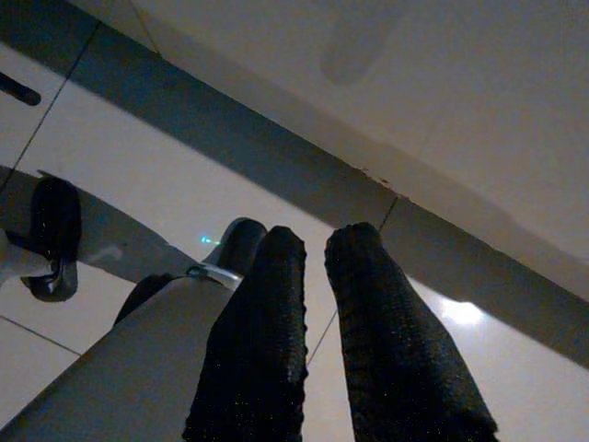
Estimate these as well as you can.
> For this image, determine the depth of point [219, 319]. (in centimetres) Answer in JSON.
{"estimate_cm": 6.8}
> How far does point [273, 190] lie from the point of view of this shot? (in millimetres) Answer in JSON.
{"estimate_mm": 614}
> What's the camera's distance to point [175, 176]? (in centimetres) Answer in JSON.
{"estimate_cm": 60.1}
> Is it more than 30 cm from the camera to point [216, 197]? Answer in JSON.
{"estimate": true}
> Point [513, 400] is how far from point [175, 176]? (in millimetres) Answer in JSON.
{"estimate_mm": 697}
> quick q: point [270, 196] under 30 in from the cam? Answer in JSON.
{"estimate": true}
